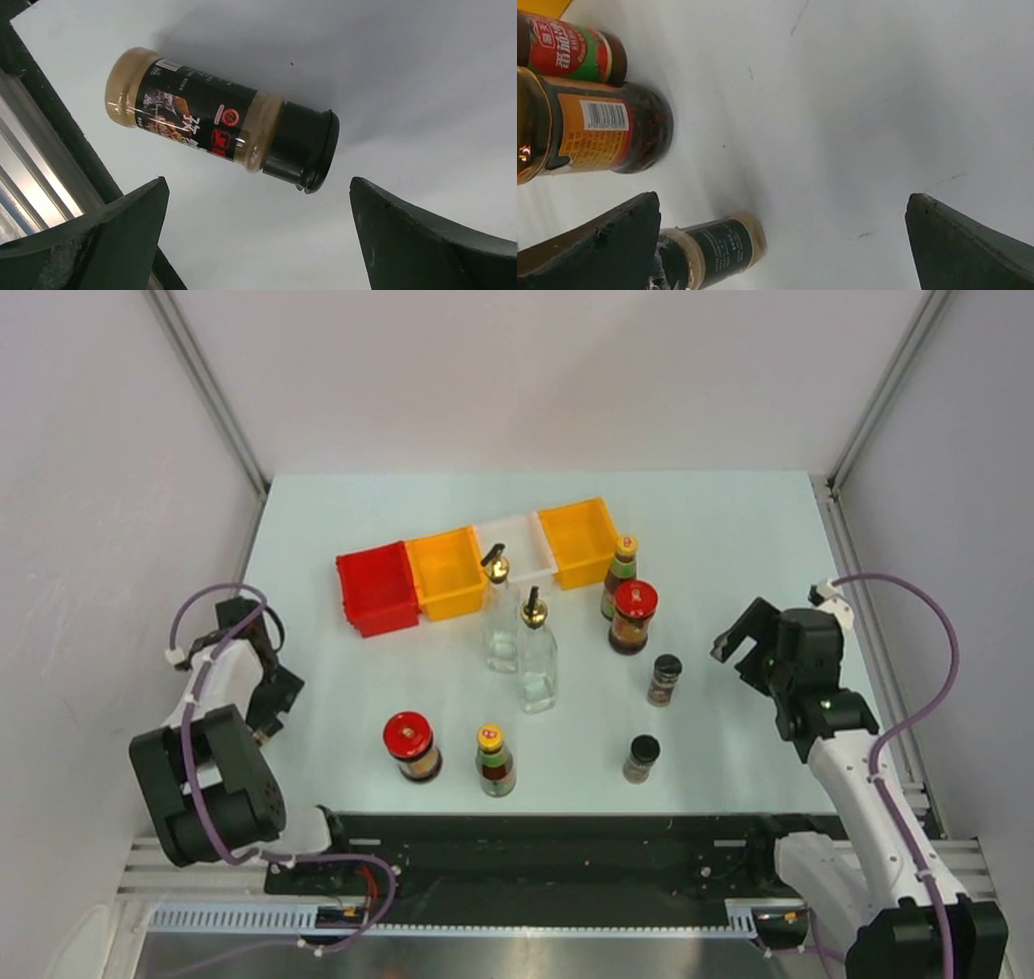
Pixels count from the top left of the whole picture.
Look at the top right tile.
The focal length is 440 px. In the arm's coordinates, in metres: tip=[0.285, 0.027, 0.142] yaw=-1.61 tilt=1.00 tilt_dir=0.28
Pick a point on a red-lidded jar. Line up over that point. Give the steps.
Red-lidded jar: pixel (544, 127)
Where the gripper would land: (875, 185)
Gap right in the image: about -0.141 m
Gap up in the image: about 0.032 m
Image right, in the arm's axes = (cos(yaw), sin(yaw)) = (cos(-1.61), sin(-1.61)) = (-0.039, -0.999)
Image up, in the arm's axes = (-sin(yaw), cos(yaw)) = (0.999, -0.039)
Move = gap right * image right + gap up * image up = -0.141 * (-0.039, -0.999) + 0.032 * (0.999, -0.039) = (0.037, 0.140) m
Target = tip + move = (0.285, 0.027) + (0.037, 0.140) = (0.322, 0.167) m
Distance to move = sqrt(0.037^2 + 0.140^2) = 0.145 m
Lined up to begin with (within 0.02 m)? 0.145 >= 0.02, so no
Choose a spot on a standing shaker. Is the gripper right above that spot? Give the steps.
Standing shaker: pixel (707, 255)
Where the gripper would land: (875, 185)
Gap right in the image: about -0.077 m
Gap up in the image: about -0.037 m
Image right, in the arm's axes = (cos(yaw), sin(yaw)) = (cos(-1.61), sin(-1.61)) = (-0.039, -0.999)
Image up, in the arm's axes = (-sin(yaw), cos(yaw)) = (0.999, -0.039)
Move = gap right * image right + gap up * image up = -0.077 * (-0.039, -0.999) + (-0.037) * (0.999, -0.039) = (-0.034, 0.078) m
Target = tip + move = (0.285, 0.027) + (-0.034, 0.078) = (0.251, 0.105) m
Distance to move = sqrt((-0.034)^2 + 0.078^2) = 0.085 m
Lined up (within 0.02 m)? 0.085 >= 0.02, so no
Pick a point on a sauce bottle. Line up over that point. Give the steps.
Sauce bottle: pixel (527, 42)
Where the gripper would land: (875, 185)
Gap right in the image: about -0.187 m
Gap up in the image: about 0.088 m
Image right, in the arm's axes = (cos(yaw), sin(yaw)) = (cos(-1.61), sin(-1.61)) = (-0.039, -0.999)
Image up, in the arm's axes = (-sin(yaw), cos(yaw)) = (0.999, -0.039)
Move = gap right * image right + gap up * image up = -0.187 * (-0.039, -0.999) + 0.088 * (0.999, -0.039) = (0.095, 0.183) m
Target = tip + move = (0.285, 0.027) + (0.095, 0.183) = (0.380, 0.210) m
Distance to move = sqrt(0.095^2 + 0.183^2) = 0.206 m
Lined up to begin with (within 0.02 m)? 0.206 >= 0.02, so no
